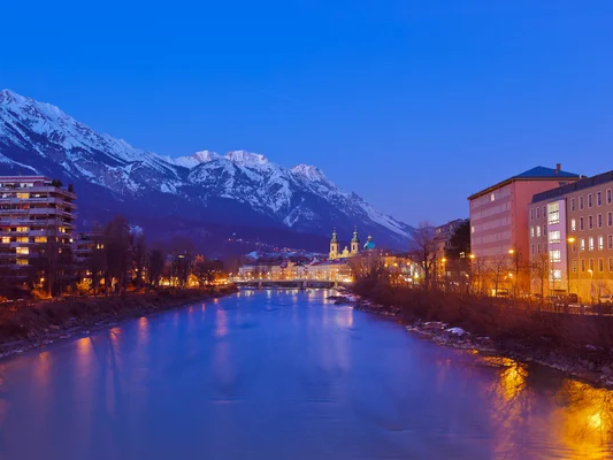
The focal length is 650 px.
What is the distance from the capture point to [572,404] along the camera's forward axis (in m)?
24.0

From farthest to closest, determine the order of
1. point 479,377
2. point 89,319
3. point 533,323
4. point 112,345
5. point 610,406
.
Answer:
1. point 89,319
2. point 112,345
3. point 533,323
4. point 479,377
5. point 610,406

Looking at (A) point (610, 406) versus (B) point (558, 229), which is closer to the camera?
(A) point (610, 406)

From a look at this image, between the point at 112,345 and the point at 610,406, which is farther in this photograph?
the point at 112,345

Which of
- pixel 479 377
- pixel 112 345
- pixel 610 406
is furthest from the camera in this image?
pixel 112 345

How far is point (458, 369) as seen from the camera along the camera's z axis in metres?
32.8

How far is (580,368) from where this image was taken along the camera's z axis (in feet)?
97.7

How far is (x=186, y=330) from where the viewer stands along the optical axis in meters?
58.7

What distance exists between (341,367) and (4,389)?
16570 millimetres

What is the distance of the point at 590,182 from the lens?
67205 millimetres

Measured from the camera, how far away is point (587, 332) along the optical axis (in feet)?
99.4

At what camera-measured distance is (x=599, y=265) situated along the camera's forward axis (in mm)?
63695

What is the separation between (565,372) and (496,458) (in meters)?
14.4

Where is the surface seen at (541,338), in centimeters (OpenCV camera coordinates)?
(1277, 592, 3535)

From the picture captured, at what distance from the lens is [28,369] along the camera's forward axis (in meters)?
32.7

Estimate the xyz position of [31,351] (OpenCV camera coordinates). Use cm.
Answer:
(-1709, 754, 3987)

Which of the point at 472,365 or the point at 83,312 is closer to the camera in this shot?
the point at 472,365

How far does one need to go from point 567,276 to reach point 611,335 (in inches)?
1744

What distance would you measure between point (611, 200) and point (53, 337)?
5052 centimetres

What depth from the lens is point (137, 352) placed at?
134ft

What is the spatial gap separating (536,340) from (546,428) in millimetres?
15974

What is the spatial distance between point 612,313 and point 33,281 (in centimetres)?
6713

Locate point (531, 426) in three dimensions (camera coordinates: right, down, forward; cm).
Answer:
(732, 637, 2108)
